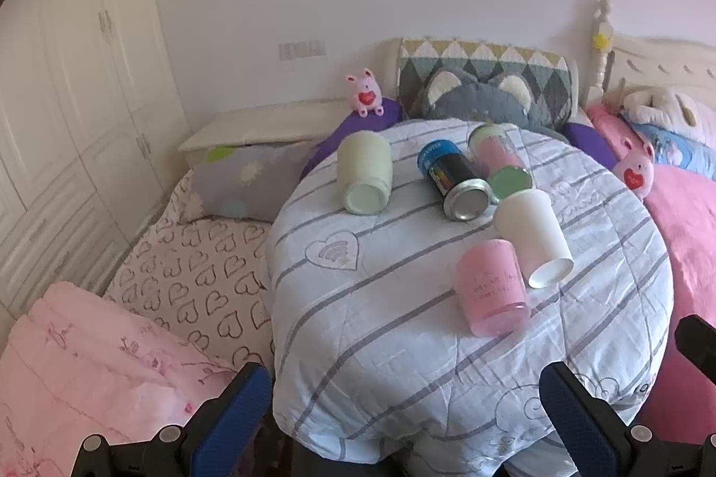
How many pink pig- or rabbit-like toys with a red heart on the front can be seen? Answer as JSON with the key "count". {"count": 2}
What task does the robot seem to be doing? Picking up or sorting cups
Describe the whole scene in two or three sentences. Several cups and a dark can-like container stand or lie on a round surface covered with a pale striped quilt. Around it is a bedroom with pink bedding, a heart-print sheet, pillows, soft toys and cream-coloured cupboards. Dark gripper parts show along the bottom and right edges.
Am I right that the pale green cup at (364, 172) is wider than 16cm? no
